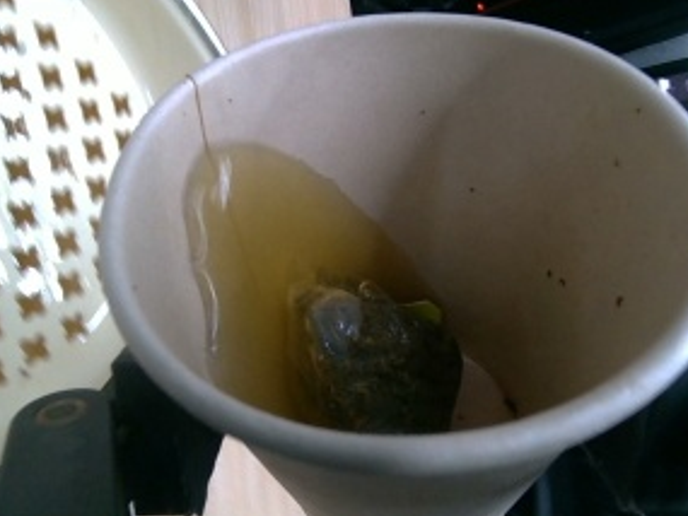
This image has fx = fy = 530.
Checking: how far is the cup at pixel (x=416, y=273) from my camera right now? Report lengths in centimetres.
14.1 centimetres.
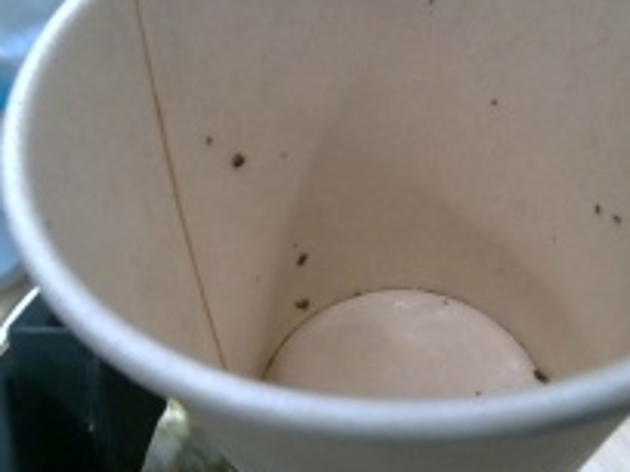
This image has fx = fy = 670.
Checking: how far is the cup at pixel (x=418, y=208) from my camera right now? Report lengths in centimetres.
14.2 centimetres.
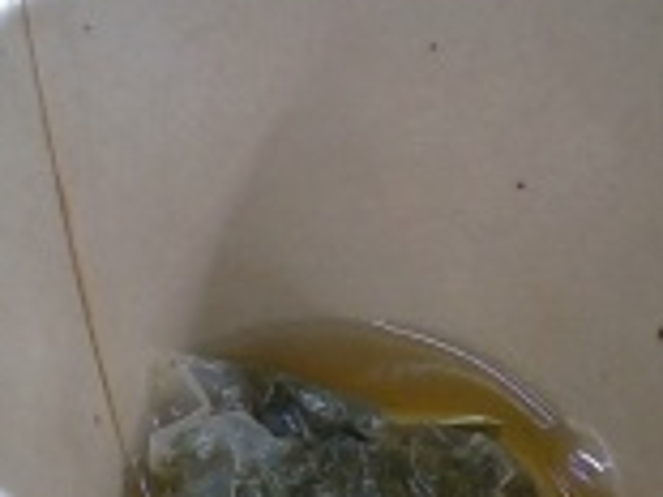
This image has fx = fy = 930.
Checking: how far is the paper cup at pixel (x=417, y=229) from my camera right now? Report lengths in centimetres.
12.7 centimetres.
